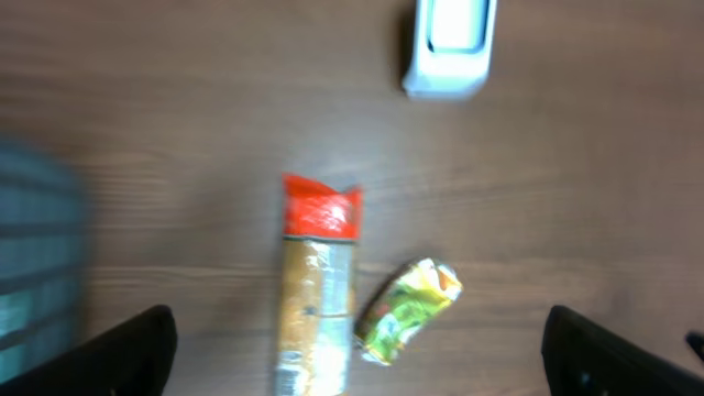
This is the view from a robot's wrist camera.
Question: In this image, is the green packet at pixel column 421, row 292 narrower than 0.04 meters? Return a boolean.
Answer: false

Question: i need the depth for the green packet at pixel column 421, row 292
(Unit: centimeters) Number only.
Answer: 40.0

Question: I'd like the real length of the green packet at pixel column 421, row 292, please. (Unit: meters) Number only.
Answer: 0.131

